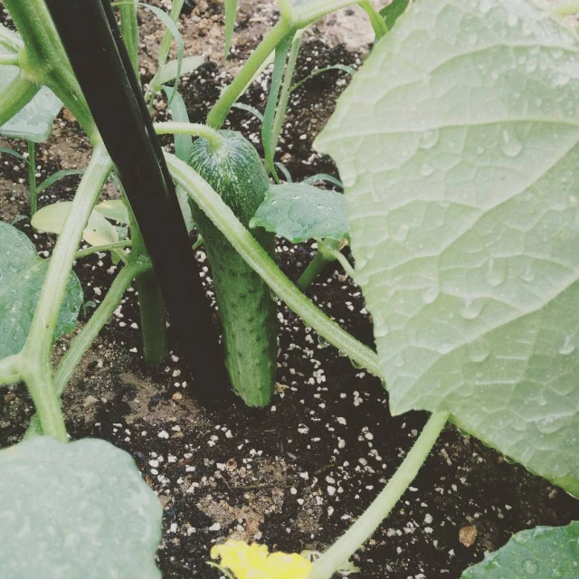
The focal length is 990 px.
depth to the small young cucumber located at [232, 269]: 516 mm.
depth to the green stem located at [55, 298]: 406 mm.
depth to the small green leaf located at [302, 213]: 450 mm.
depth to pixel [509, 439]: 360 mm.
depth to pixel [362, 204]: 348 mm.
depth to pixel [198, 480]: 541 mm.
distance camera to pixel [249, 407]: 576 mm.
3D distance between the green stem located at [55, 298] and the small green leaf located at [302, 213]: 118 mm.
